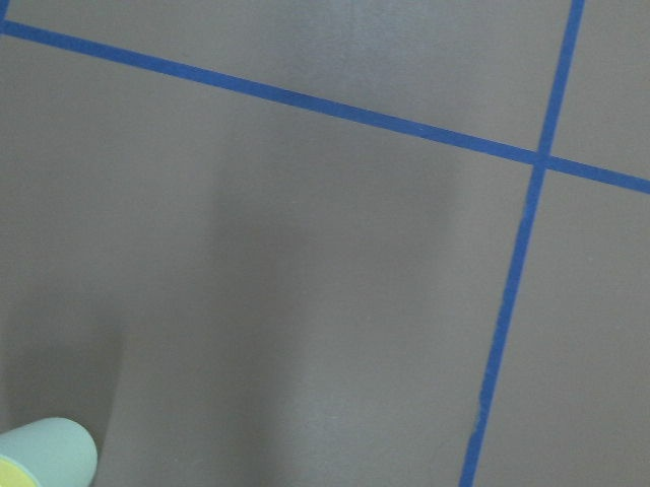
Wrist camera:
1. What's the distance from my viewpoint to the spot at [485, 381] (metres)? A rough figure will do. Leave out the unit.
0.34
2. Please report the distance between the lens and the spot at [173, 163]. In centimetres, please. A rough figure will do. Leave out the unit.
33
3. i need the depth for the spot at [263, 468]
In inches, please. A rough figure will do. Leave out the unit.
13
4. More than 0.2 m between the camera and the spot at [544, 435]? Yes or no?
Yes
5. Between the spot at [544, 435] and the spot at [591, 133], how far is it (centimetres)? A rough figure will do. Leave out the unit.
23
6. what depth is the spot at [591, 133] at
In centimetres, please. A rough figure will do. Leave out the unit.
35
